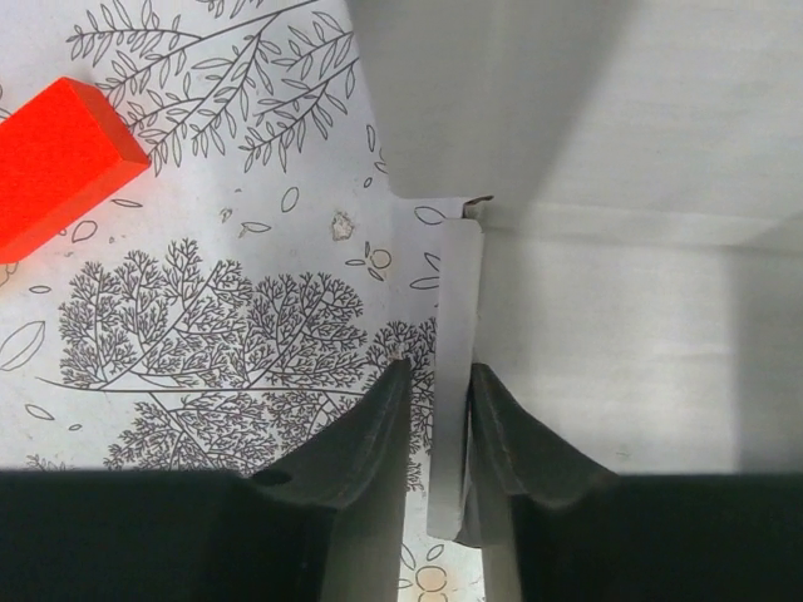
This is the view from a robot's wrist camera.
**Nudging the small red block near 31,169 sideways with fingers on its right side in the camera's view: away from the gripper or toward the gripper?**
away from the gripper

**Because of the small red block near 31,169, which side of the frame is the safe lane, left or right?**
right

